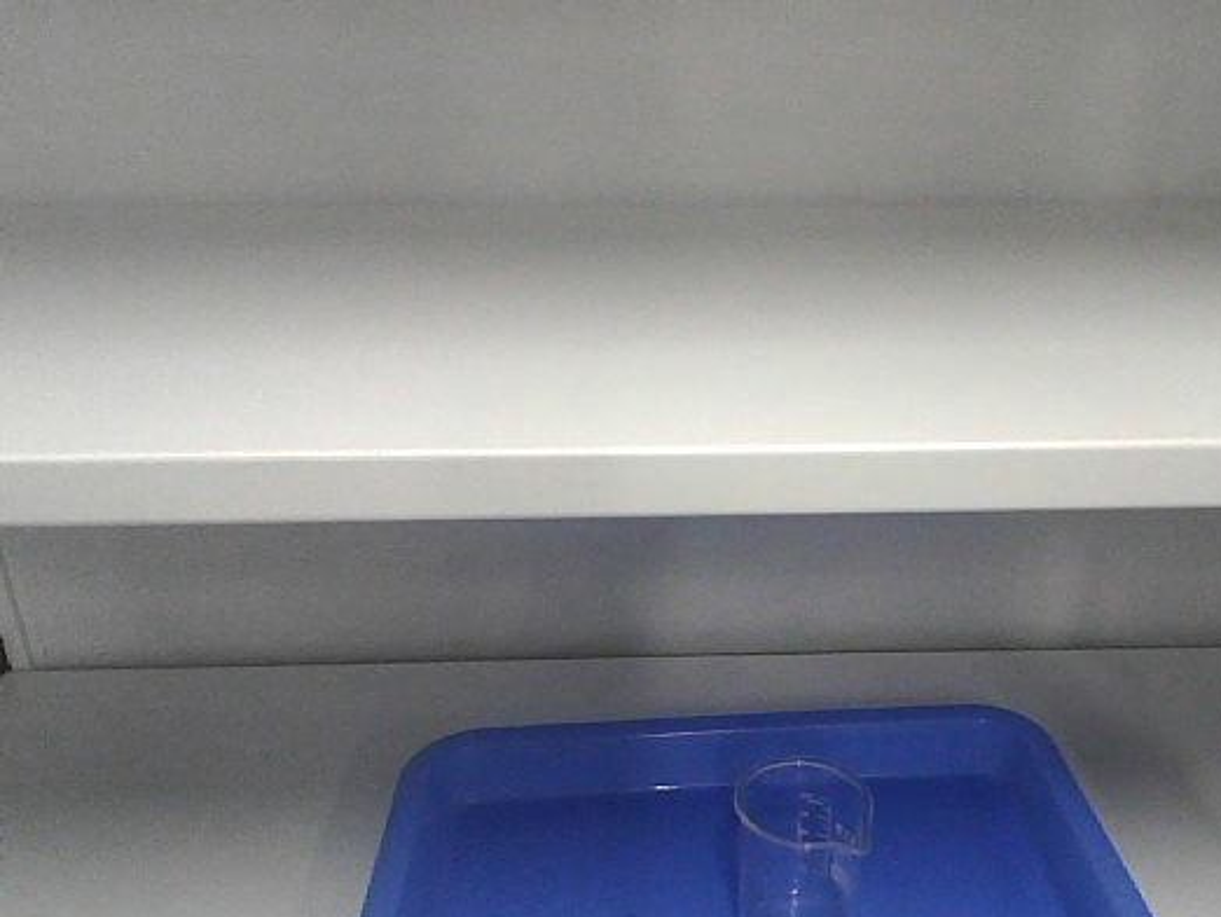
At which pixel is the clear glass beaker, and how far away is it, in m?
(796, 892), 0.528 m
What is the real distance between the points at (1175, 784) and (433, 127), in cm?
52.6
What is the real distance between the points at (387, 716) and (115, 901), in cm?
17.3
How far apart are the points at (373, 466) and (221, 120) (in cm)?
40.5
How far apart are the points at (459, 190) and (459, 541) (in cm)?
20.5
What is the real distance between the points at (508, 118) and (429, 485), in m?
0.378
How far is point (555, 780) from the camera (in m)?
0.595
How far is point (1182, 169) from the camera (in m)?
0.630
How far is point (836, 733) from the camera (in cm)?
60.8
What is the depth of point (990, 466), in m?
0.297
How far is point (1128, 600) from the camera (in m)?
0.741
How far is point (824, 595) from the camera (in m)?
0.730
